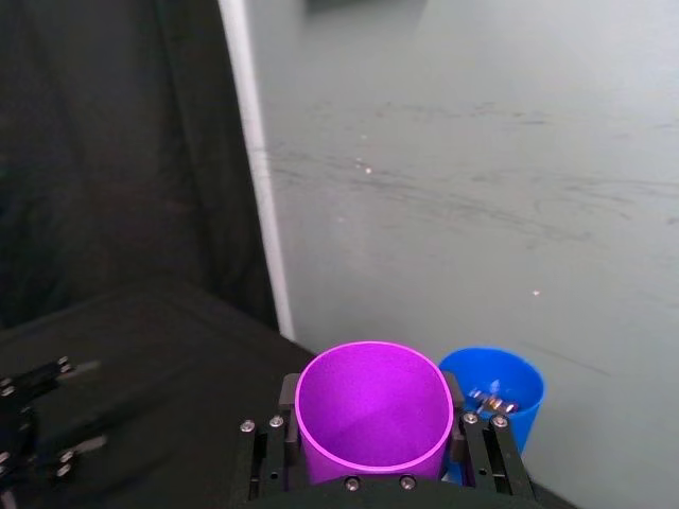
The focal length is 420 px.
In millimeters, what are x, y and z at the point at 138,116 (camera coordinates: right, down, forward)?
(-354, -247, 734)

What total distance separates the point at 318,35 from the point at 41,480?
720 millimetres

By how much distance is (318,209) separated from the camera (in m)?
0.895

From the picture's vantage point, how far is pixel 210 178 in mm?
863

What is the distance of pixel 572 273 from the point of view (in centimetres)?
54.5

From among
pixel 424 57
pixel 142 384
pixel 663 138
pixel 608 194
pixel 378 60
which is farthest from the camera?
pixel 378 60

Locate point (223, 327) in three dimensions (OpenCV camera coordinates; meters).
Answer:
(-0.179, 0.112, 0.648)

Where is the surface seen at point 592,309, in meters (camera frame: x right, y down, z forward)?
(0.332, 0.070, 0.542)

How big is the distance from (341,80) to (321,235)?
32.9cm

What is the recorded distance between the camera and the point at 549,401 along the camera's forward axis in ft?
2.094

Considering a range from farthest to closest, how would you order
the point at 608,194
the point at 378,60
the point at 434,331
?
the point at 434,331 > the point at 378,60 > the point at 608,194

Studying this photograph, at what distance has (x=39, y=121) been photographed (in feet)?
2.139

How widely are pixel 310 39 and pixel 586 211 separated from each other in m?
0.541

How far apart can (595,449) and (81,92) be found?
0.971 m

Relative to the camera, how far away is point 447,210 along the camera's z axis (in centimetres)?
65.5

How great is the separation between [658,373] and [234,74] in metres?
0.878

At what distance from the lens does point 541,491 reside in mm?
367

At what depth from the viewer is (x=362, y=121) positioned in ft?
2.365

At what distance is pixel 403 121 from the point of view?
2.164ft

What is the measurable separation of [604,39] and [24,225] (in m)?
0.851

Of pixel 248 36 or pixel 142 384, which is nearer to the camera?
pixel 142 384

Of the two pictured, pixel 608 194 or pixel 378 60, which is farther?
pixel 378 60
